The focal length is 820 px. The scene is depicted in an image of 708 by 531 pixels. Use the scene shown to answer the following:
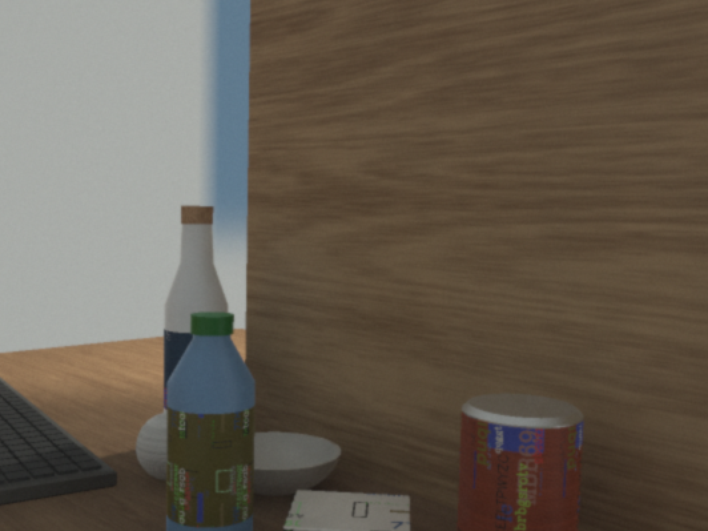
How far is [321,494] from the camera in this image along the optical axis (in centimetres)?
58.1

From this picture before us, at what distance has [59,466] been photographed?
2.158 feet

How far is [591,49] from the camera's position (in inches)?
21.69

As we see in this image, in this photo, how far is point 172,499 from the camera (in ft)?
1.818

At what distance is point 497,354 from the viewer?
610mm

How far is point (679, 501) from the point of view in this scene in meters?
0.516

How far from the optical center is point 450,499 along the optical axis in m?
0.644

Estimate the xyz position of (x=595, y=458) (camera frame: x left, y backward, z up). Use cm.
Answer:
(-16.1, -55.6, -12.9)

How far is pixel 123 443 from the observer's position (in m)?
0.787

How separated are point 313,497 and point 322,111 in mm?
340

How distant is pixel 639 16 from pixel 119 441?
58.8 centimetres

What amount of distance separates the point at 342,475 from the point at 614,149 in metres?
0.356

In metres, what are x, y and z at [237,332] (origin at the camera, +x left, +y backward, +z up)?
(0.220, -1.542, -0.125)

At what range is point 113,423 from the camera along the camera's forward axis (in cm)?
85.9

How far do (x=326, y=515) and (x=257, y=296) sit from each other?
31.1cm

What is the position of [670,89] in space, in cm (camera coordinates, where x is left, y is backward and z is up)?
(-19.3, -51.5, 10.7)
